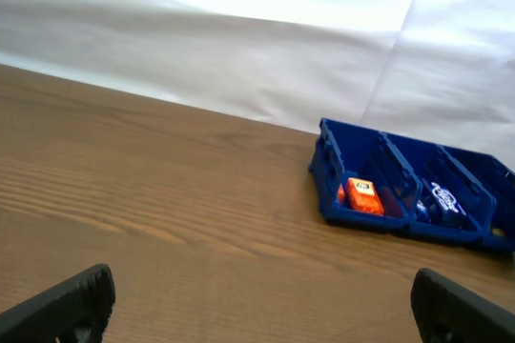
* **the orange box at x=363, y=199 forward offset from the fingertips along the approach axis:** 27.8 centimetres
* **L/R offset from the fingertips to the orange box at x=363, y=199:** Right by 12.0 centimetres
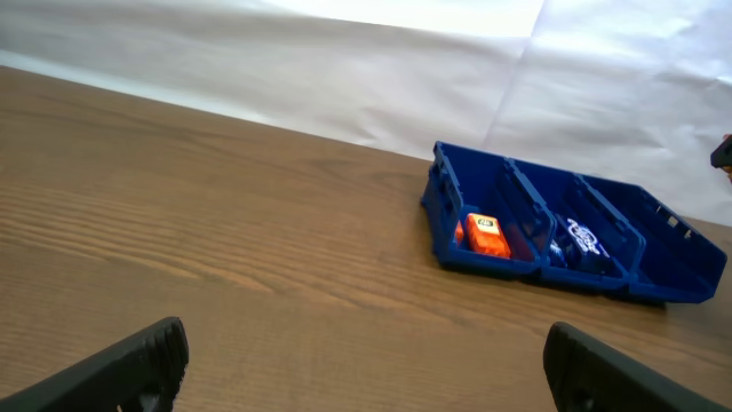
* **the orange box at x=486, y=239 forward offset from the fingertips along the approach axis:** 27.8 centimetres
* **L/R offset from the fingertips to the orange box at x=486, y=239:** Right by 12.0 centimetres
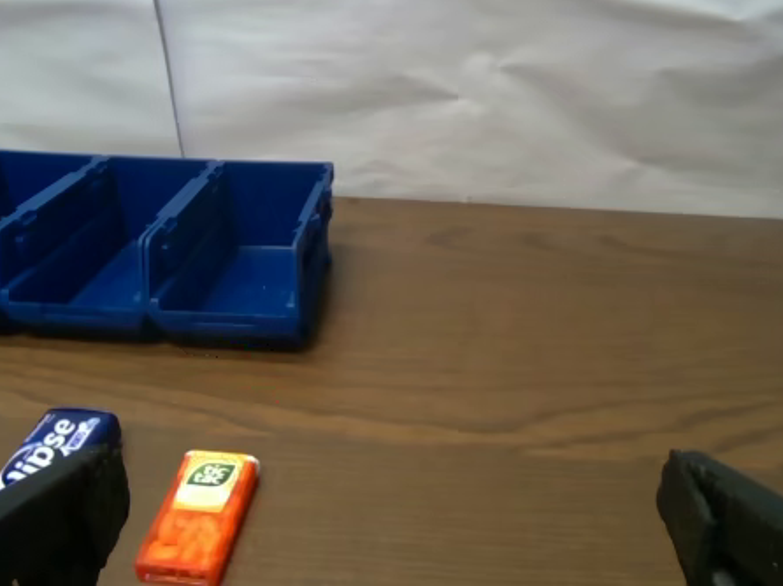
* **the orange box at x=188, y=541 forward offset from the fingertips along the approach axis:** 9.1 centimetres
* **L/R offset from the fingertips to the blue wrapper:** Left by 17.0 centimetres
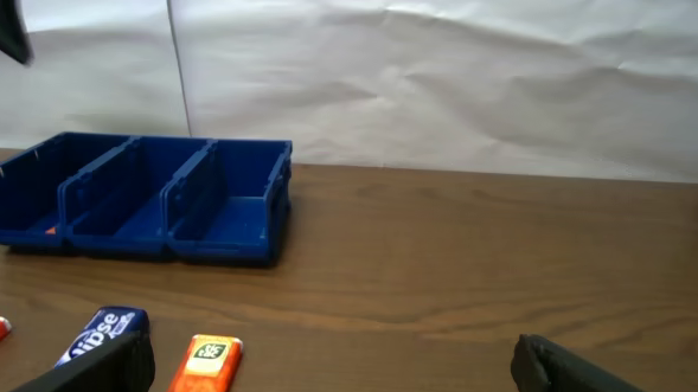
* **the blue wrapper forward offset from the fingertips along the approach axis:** 14.4 centimetres
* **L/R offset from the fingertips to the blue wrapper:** Left by 17.0 centimetres
